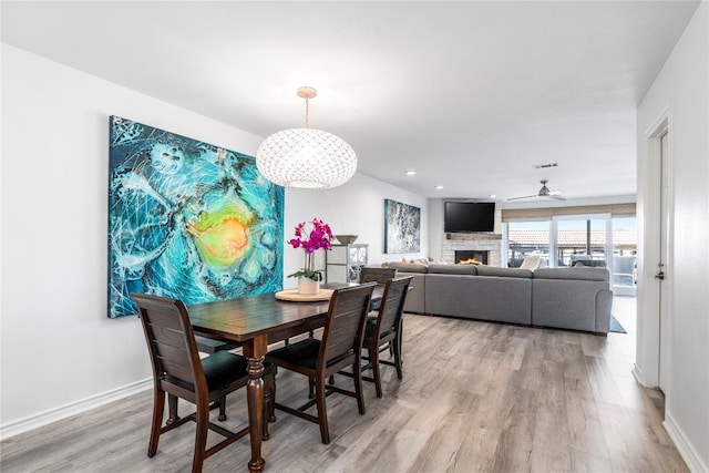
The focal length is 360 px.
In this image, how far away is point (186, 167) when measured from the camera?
3072 mm

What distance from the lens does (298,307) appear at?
233 cm

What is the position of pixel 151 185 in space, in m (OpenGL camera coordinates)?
(-1.59, 0.40, -2.81)

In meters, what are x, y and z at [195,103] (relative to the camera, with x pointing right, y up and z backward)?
(-1.34, 1.12, -3.04)

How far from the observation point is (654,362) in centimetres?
275

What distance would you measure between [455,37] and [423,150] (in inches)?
97.9

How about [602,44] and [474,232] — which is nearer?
[602,44]

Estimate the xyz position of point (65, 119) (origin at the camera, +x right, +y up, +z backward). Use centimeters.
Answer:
(-191, 78, -238)

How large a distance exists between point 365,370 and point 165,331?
5.77ft

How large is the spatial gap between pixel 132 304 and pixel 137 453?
3.68 feet

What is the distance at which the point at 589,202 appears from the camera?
27.9 ft

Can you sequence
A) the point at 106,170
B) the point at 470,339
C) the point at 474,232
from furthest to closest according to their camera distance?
the point at 474,232, the point at 470,339, the point at 106,170

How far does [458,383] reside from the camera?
287cm

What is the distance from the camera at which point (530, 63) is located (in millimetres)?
2297

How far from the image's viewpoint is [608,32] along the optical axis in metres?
1.96

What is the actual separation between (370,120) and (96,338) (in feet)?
9.23

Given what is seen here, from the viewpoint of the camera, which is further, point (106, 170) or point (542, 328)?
point (542, 328)

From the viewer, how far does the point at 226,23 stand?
191cm

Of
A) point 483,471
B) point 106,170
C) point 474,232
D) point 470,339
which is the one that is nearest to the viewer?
point 483,471

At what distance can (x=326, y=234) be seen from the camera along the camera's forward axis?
261 centimetres

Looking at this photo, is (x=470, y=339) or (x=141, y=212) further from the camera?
(x=470, y=339)

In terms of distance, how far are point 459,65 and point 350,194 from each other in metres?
3.42

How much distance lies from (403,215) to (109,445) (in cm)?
630
